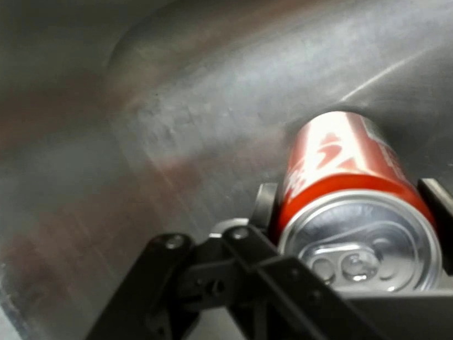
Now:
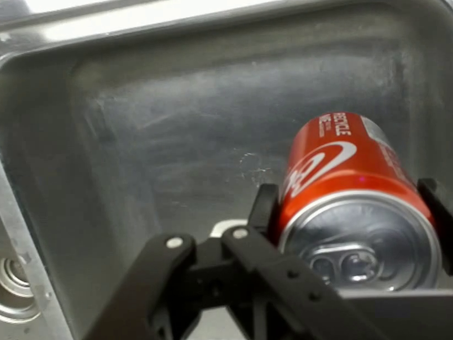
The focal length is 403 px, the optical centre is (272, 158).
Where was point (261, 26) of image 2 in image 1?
out of view
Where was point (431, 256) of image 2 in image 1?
moved
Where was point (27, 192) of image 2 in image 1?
[56, 329]
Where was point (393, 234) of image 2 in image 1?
moved
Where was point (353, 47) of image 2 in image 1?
out of view
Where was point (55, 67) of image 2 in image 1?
[76, 55]
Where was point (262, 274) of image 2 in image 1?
on the gripper
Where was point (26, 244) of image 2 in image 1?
out of view
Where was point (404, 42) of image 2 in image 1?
out of view
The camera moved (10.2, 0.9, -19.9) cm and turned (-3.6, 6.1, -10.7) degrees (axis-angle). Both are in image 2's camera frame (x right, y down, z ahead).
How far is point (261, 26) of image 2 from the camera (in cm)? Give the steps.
In image 1: out of view, so can't triangulate
Depth by eye: about 37.8 cm
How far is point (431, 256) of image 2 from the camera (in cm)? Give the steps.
In image 1: it moved, so can't triangulate
Depth by eye: about 13.3 cm
